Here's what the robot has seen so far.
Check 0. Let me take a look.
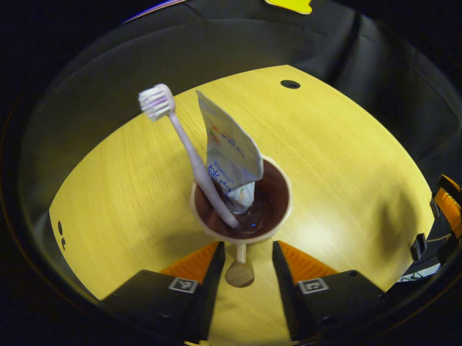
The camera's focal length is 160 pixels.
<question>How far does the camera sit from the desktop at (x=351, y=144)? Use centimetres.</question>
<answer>23.2 cm.</answer>
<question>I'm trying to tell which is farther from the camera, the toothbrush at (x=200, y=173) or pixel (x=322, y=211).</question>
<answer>Pixel (x=322, y=211).</answer>
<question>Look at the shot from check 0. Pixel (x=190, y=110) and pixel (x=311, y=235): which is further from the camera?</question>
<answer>Pixel (x=190, y=110).</answer>
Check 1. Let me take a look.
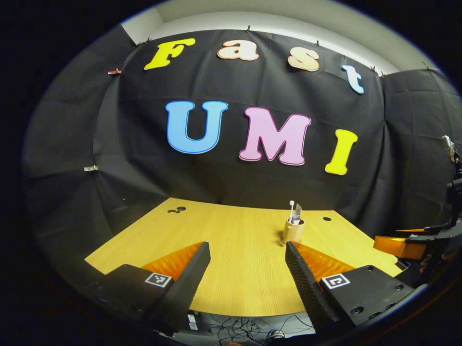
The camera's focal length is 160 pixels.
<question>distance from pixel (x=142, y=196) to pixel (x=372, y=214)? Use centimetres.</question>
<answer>148.0 cm.</answer>
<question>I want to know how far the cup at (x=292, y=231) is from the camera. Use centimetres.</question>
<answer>50.8 cm.</answer>
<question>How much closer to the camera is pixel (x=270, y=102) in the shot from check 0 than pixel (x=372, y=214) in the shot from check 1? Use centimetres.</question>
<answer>37.4 cm.</answer>
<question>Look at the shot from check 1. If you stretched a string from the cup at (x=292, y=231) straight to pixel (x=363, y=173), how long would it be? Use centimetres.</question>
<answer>69.9 cm.</answer>
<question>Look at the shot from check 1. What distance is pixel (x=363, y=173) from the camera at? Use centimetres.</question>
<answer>72.2 cm.</answer>
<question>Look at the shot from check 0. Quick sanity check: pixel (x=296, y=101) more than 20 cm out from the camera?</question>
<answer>Yes.</answer>
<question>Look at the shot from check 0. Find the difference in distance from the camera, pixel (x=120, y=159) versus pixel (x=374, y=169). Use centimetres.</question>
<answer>5.8 cm.</answer>
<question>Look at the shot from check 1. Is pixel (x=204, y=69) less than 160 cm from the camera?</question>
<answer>Yes.</answer>
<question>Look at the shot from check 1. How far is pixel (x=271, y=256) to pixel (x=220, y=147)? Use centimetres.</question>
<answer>60.6 cm.</answer>
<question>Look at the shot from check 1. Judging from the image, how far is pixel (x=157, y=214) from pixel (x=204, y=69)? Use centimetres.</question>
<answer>88.1 cm.</answer>
